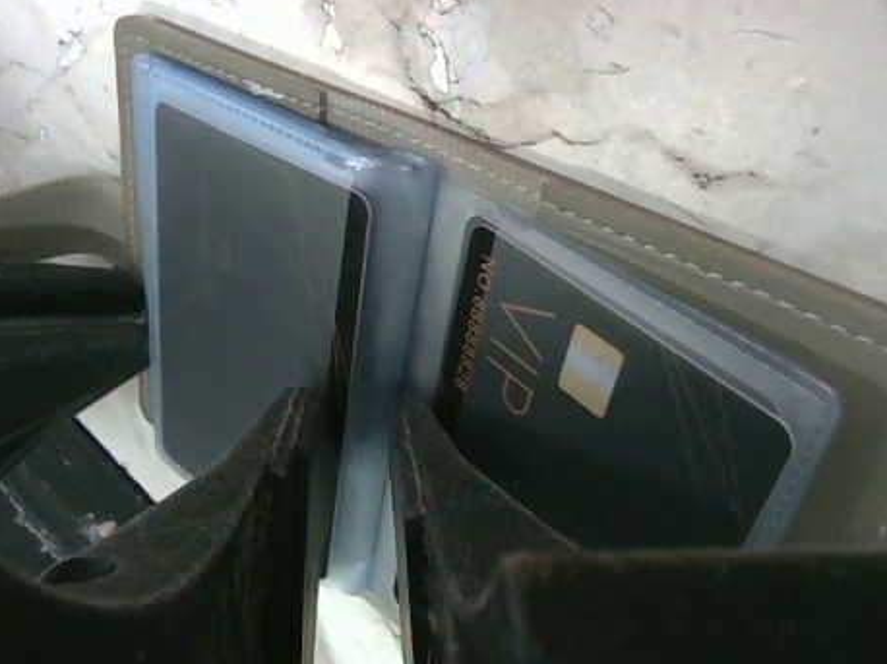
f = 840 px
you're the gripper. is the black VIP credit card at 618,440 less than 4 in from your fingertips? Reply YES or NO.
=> YES.
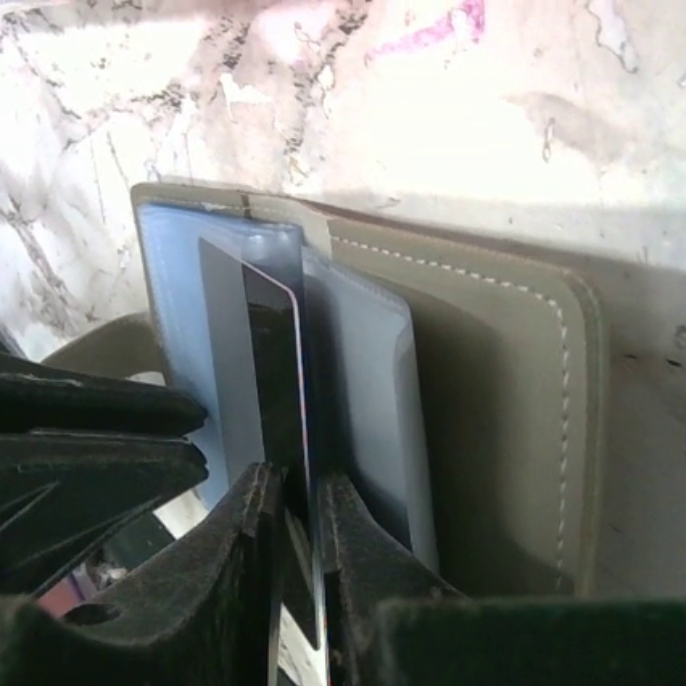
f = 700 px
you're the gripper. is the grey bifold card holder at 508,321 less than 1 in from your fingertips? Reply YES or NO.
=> NO.
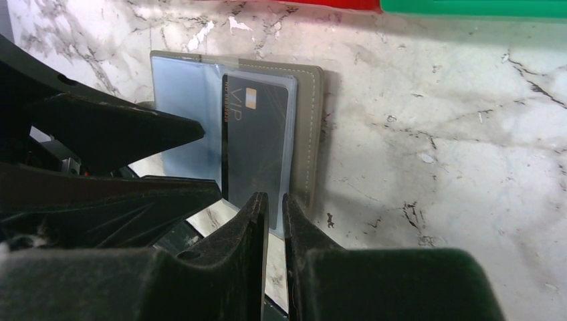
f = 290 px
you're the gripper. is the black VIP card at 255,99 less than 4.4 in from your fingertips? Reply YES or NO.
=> YES.
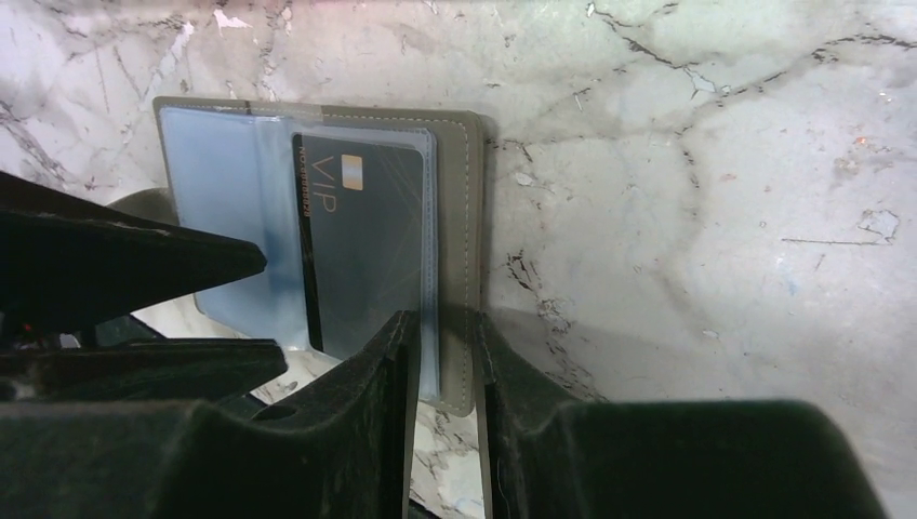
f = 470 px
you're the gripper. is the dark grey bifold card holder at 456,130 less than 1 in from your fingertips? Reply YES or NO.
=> NO.
